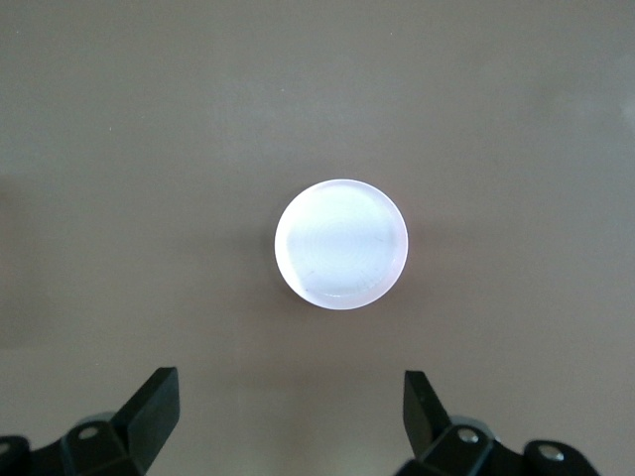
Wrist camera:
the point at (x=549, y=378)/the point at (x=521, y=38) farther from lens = The point at (x=549, y=378).
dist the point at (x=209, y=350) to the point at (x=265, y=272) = 15 cm.
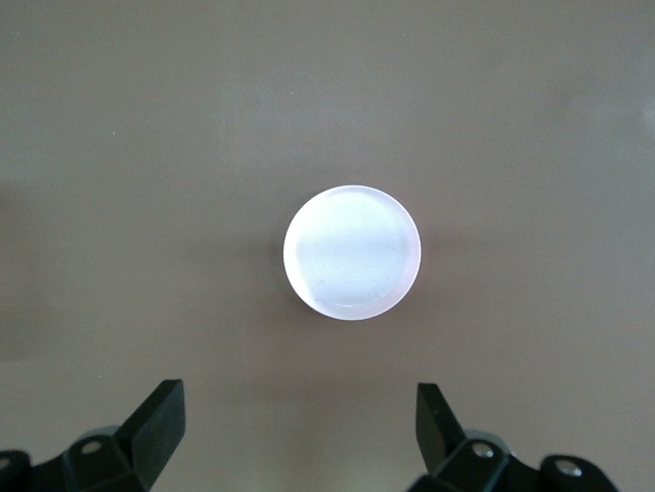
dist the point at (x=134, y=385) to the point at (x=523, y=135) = 66 cm.
